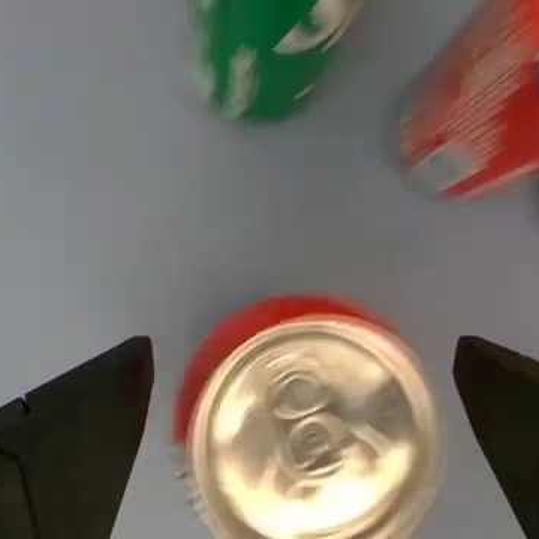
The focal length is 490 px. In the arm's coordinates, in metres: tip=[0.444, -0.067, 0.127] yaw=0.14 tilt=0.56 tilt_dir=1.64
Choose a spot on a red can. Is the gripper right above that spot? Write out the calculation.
Red can: at (310, 427)
Going straight down, the gripper lands at: (305, 358)
Offset right in the picture ≈ 0.001 m
Offset up in the picture ≈ -0.015 m
Picture right, in the arm's axes = (cos(yaw), sin(yaw)) = (cos(0.14), sin(0.14)) = (0.990, 0.140)
Picture up, in the arm's axes = (-sin(yaw), cos(yaw)) = (-0.140, 0.990)
Move = offset right · picture right + offset up · picture up = 0.001 · (0.990, 0.140) + (-0.015) · (-0.140, 0.990) = (0.003, -0.015) m
New position = tip + move = (0.444, -0.067) + (0.003, -0.015) = (0.447, -0.082) m
Length of the move = √(0.003² + (-0.015)²) = 0.015 m
Lined up (within 0.02 m)? 0.015 < 0.02, so yes
